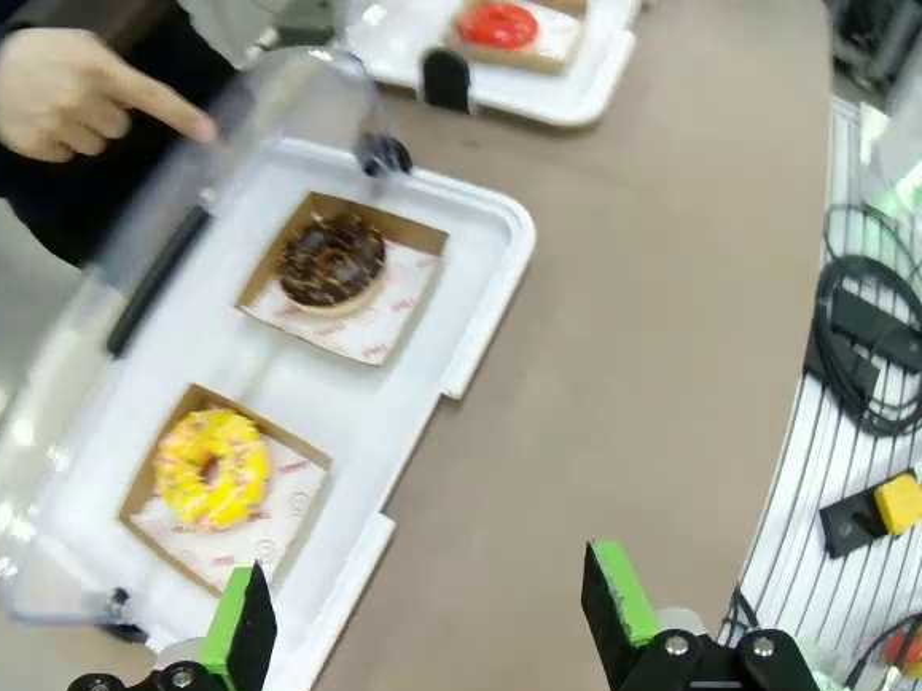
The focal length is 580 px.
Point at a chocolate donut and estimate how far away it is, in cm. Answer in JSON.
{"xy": [333, 261], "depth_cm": 45.3}
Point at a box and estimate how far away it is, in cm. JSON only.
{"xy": [365, 335], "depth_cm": 46.5}
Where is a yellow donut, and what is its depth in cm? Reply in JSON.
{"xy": [212, 465], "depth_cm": 41.8}
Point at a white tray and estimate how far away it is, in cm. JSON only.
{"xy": [392, 35], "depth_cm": 58.1}
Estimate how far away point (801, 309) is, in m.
0.425
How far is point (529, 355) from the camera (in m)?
0.445
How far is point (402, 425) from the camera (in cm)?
43.4
